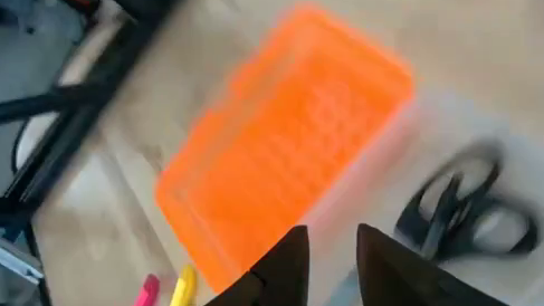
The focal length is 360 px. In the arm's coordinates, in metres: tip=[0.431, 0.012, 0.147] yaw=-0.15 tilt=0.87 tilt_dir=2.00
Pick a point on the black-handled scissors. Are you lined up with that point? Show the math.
Black-handled scissors: at (442, 231)
Going straight down, the gripper lands at: (441, 272)
Offset right in the picture ≈ 0.006 m
Offset up in the picture ≈ 0.023 m
Picture right, in the arm's axes = (cos(yaw), sin(yaw)) = (cos(-0.15), sin(-0.15)) = (0.989, -0.149)
Picture up, in the arm's axes = (-sin(yaw), cos(yaw)) = (0.149, 0.989)
Move = offset right × picture right + offset up × picture up = 0.006 × (0.989, -0.149) + 0.023 × (0.149, 0.989) = (0.009, 0.022) m
Target = tip + move = (0.431, 0.012) + (0.009, 0.022) = (0.440, 0.034) m
Distance to move = √(0.009² + 0.022²) = 0.024 m
Lined up (within 0.02 m)? 0.024 ≥ 0.02, so no
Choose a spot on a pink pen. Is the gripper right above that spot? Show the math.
Pink pen: at (144, 304)
Going straight down, the gripper lands at: (441, 272)
Offset right in the picture ≈ -0.273 m
Offset up in the picture ≈ -0.020 m
Picture right, in the arm's axes = (cos(yaw), sin(yaw)) = (cos(-0.15), sin(-0.15)) = (0.989, -0.149)
Picture up, in the arm's axes = (-sin(yaw), cos(yaw)) = (0.149, 0.989)
Move = offset right × picture right + offset up × picture up = -0.273 × (0.989, -0.149) + (-0.020) × (0.149, 0.989) = (-0.273, 0.021) m
Target = tip + move = (0.431, 0.012) + (-0.273, 0.021) = (0.158, 0.033) m
Distance to move = √((-0.273)² + 0.021²) = 0.274 m
Lined up (within 0.02 m)? 0.274 ≥ 0.02, so no
